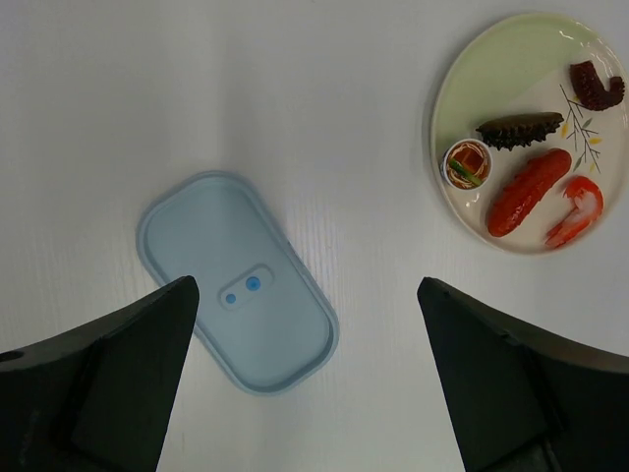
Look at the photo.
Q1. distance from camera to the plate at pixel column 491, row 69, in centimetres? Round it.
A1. 32

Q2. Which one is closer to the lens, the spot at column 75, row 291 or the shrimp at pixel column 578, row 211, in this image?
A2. spot at column 75, row 291

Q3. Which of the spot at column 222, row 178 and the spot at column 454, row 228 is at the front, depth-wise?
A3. spot at column 222, row 178

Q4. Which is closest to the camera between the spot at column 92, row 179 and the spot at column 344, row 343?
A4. spot at column 92, row 179

